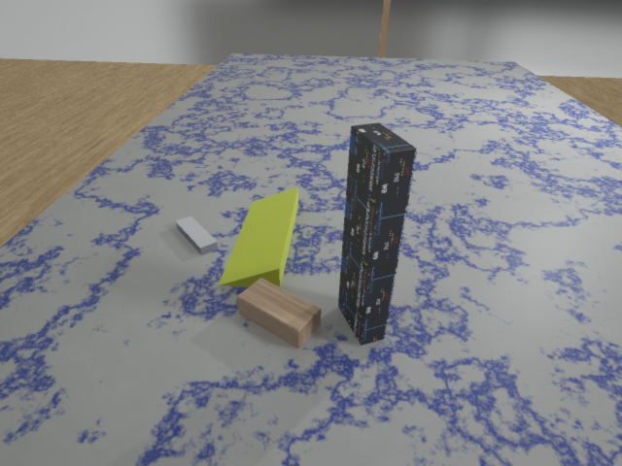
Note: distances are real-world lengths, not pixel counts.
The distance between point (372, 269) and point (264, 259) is 14 cm.
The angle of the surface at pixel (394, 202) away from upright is 0°.
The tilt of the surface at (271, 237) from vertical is 67°.
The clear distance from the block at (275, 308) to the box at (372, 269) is 2 cm.
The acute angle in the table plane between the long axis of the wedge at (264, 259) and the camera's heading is 4°.
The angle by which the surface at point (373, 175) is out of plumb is 0°.
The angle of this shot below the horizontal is 34°.
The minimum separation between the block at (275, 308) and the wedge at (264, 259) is 1 cm.
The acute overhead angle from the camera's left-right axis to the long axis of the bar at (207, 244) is 52°.
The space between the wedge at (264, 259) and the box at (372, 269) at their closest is 6 cm.
